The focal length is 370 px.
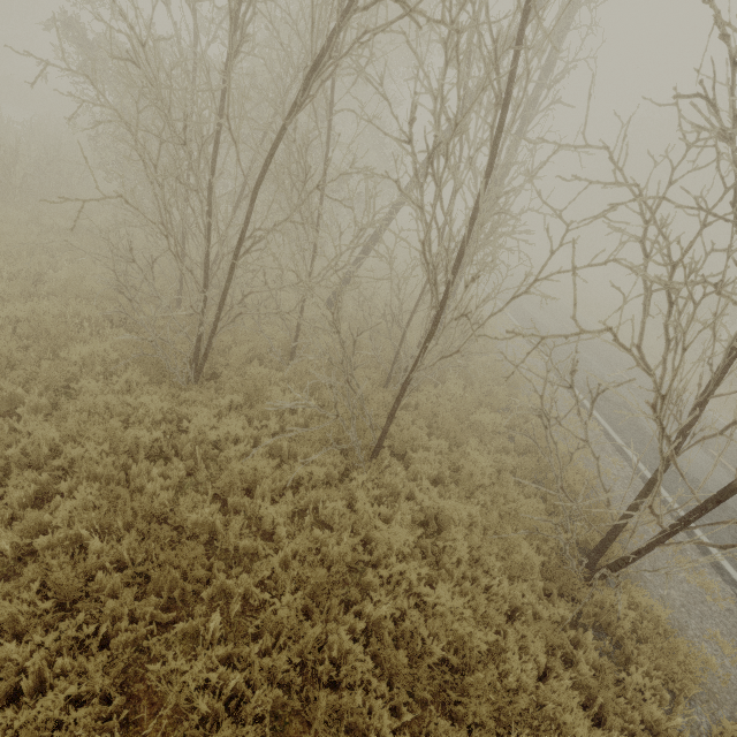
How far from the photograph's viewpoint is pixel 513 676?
13.9 ft

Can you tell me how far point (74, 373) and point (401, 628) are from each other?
6340 mm

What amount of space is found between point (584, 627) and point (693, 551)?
387 centimetres

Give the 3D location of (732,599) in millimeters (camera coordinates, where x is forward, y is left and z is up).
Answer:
(6469, -6398, -4053)

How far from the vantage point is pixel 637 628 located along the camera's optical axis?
5266mm

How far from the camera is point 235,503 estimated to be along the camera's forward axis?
17.1ft

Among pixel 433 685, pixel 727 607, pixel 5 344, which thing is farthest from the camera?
pixel 727 607

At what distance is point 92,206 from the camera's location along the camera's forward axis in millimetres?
12336

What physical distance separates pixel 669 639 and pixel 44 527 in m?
7.91

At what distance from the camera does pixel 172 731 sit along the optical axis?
325 cm

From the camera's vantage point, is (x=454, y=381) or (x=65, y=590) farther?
(x=454, y=381)

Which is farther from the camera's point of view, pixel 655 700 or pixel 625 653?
pixel 625 653

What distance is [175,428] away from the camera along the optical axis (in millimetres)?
5590

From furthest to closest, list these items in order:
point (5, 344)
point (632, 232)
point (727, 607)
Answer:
point (632, 232), point (727, 607), point (5, 344)

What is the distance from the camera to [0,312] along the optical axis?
21.3 feet

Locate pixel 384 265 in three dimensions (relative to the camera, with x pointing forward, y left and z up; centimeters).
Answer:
(1842, -78, 515)

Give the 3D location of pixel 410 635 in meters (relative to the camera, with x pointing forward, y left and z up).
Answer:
(4.24, -0.48, -3.07)

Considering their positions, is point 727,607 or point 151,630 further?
point 727,607

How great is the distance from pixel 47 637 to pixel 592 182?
6.58 m

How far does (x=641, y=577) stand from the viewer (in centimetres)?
628

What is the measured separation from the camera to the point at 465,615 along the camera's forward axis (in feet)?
14.5
